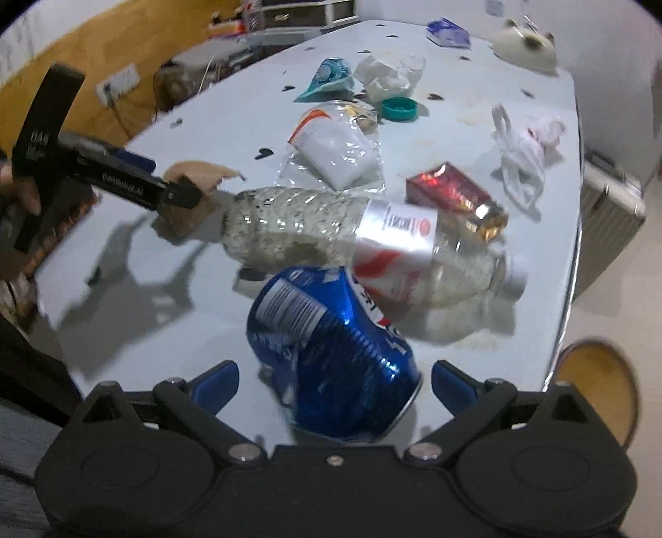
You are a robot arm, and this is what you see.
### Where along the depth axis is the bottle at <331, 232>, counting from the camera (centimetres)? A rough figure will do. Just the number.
20

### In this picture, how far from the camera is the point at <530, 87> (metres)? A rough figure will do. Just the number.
0.45

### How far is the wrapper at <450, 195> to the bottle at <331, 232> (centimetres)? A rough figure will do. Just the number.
13

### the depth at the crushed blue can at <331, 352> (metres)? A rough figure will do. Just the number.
0.12

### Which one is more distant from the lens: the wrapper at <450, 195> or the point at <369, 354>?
wrapper at <450, 195>

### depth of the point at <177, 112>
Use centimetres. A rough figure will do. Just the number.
48

